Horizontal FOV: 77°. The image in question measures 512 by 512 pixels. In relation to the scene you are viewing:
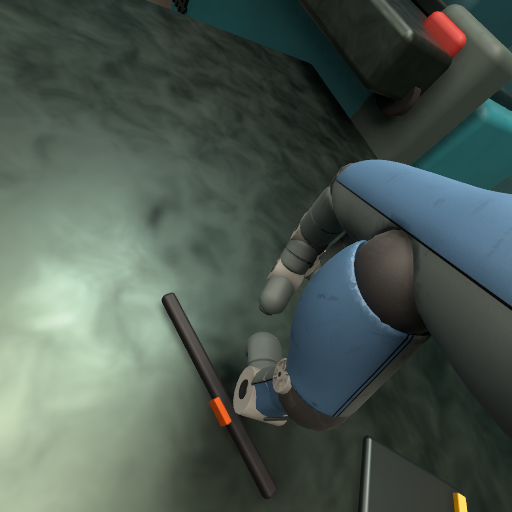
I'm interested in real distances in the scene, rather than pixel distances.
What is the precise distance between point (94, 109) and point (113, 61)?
4.95 inches

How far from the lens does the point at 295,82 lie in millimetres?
799

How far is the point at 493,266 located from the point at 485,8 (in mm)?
1336

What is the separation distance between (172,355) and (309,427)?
183 mm

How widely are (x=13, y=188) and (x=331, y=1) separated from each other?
782 mm

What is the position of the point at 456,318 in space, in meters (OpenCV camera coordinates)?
(0.051, 0.016, 0.083)

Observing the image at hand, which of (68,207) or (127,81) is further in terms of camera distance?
(127,81)

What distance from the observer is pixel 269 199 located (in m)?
0.498

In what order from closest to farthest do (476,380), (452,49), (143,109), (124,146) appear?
(476,380), (124,146), (143,109), (452,49)

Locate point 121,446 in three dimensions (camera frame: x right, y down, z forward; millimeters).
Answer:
(-102, 145, 245)

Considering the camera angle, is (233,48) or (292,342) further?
(233,48)

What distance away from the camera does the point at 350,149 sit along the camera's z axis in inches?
29.68

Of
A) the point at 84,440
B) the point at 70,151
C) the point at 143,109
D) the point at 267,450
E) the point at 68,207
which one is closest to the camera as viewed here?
the point at 84,440

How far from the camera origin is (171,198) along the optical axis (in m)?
0.399

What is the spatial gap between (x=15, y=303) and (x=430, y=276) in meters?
0.297

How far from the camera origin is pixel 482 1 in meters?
0.947

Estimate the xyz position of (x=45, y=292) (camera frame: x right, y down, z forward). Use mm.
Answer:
(-179, 31, 274)

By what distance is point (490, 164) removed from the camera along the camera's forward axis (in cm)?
117.8

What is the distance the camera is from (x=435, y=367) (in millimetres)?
487

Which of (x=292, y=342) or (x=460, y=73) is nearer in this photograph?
(x=292, y=342)

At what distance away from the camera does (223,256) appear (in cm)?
39.3

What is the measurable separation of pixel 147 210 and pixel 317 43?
117.0 centimetres

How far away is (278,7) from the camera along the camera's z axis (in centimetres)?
133.3
